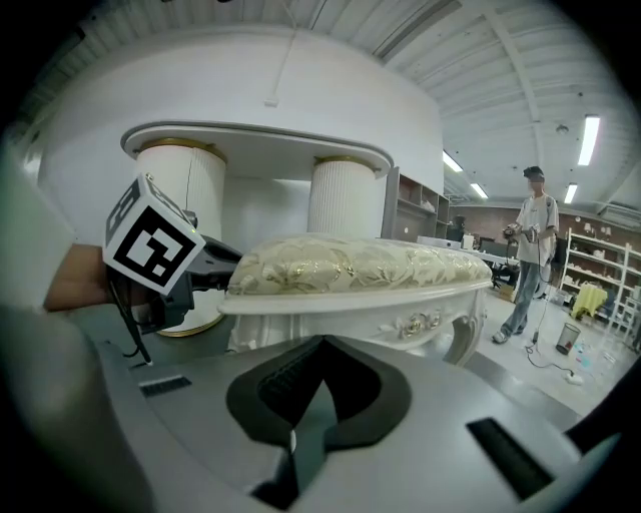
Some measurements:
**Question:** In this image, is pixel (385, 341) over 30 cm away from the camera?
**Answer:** no

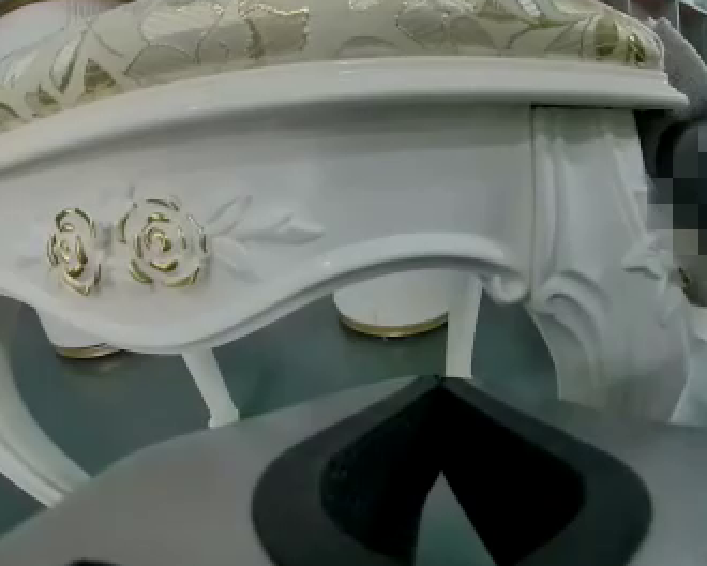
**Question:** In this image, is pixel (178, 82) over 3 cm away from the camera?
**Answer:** yes

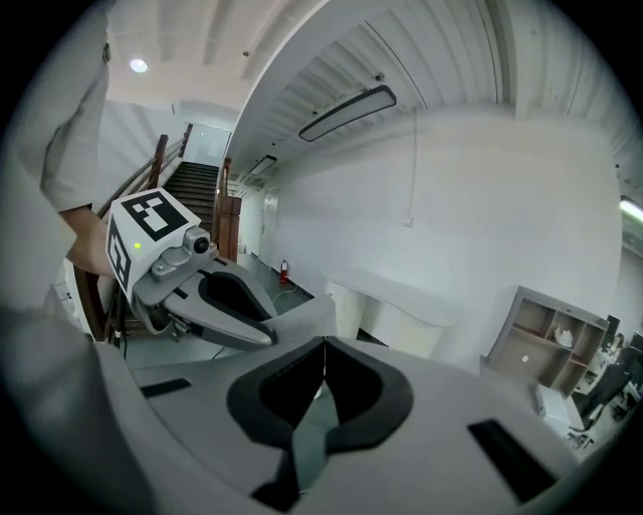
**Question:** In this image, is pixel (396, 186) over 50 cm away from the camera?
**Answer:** yes

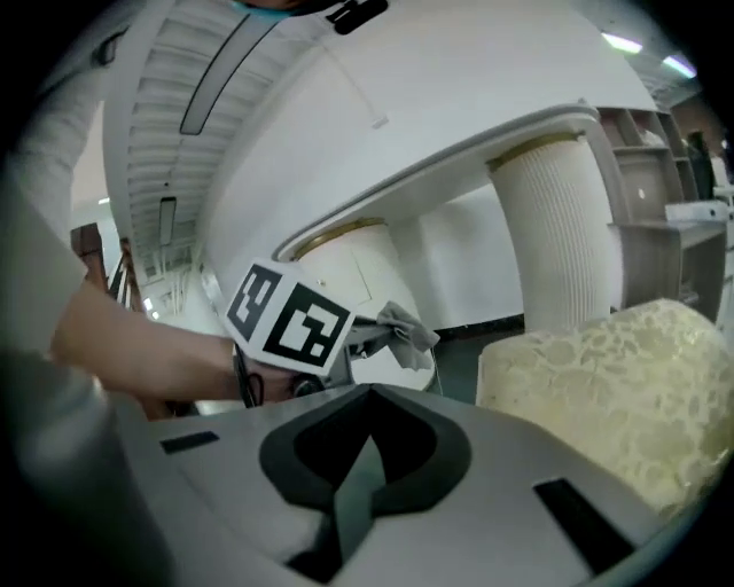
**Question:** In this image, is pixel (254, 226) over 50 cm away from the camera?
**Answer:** yes

